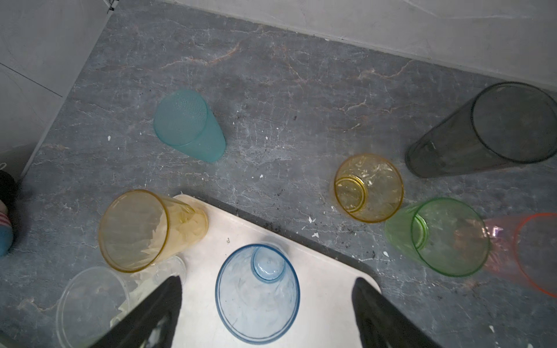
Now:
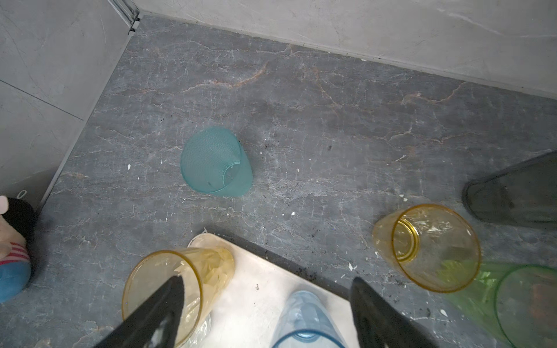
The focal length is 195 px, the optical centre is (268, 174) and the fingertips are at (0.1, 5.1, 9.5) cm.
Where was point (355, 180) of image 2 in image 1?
[316, 145]
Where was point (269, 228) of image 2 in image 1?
[240, 189]
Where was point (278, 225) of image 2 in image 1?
[248, 187]
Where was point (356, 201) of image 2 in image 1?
[316, 163]
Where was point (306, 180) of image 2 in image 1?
[273, 146]
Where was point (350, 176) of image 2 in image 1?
[312, 142]
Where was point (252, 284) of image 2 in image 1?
[224, 238]
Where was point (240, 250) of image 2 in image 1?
[213, 209]
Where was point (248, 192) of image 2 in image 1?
[221, 158]
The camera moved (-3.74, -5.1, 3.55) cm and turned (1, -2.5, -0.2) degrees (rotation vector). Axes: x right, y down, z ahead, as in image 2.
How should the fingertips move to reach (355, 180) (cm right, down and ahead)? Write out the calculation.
Match in image 1: (316, 145)
Lens distortion: small, but non-square pixels can throw off triangulation
Estimated depth ~ 31.6 cm
Right of the camera ~ 14.2 cm
Down from the camera ~ 0.8 cm
Offset = (right, down, depth) - fingertips = (14.2, 0.8, 31.6) - (0.1, 5.1, 9.5) = (14.1, -4.3, 22.1) cm
Between the fingers? no
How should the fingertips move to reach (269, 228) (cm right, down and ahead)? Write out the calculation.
Match in image 1: (240, 189)
Lens distortion: small, but non-square pixels can throw off triangulation
Estimated depth ~ 32.1 cm
Right of the camera ~ 0.3 cm
Down from the camera ~ 8.2 cm
Offset = (right, down, depth) - fingertips = (0.3, 8.2, 32.1) - (0.1, 5.1, 9.5) = (0.2, 3.1, 22.6) cm
Between the fingers? no
